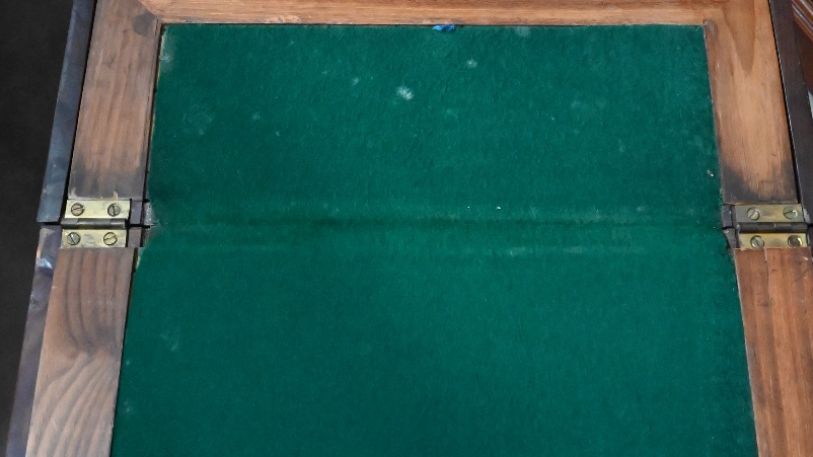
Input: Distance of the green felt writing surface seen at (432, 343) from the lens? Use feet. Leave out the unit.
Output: 4.0
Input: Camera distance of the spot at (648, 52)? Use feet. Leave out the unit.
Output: 4.3
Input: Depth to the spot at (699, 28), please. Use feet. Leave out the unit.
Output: 4.3
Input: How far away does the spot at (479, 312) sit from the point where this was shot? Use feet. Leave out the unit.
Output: 4.0
